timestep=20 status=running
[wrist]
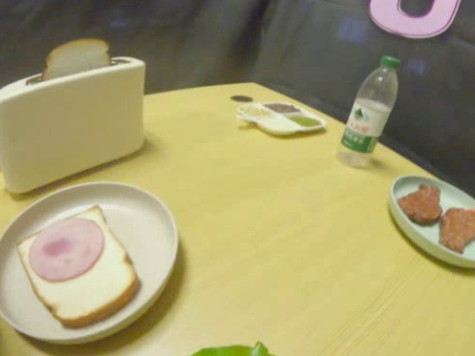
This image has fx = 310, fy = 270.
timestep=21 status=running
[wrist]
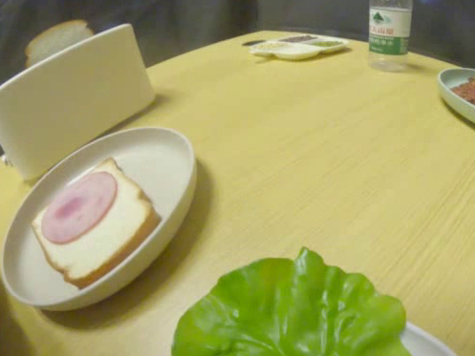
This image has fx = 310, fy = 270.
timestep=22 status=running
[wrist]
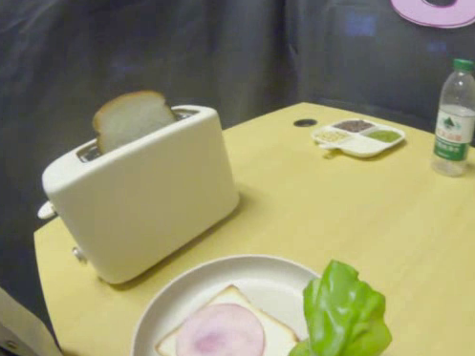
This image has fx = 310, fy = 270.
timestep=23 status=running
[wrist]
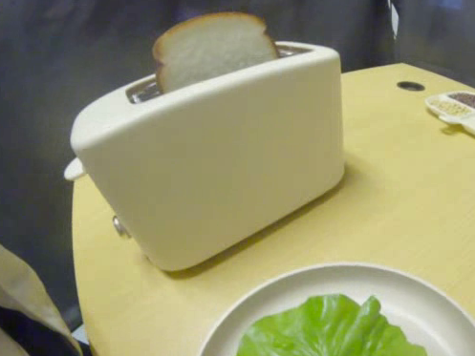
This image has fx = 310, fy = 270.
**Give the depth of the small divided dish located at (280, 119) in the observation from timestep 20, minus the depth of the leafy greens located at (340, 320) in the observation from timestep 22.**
0.498 metres

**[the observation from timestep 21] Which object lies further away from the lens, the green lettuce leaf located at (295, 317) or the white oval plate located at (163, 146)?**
the white oval plate

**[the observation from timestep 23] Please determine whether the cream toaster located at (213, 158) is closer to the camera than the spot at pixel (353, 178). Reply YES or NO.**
YES

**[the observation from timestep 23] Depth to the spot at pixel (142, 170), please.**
0.200 metres

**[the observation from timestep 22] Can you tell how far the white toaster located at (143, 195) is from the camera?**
0.334 metres

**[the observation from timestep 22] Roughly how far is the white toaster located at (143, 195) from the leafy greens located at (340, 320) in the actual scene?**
0.262 metres

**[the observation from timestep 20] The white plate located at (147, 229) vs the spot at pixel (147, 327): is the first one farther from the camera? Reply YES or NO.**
YES

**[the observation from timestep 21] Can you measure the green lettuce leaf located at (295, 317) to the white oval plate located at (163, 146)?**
0.242 metres

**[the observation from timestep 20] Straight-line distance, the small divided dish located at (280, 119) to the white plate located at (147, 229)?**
0.396 metres

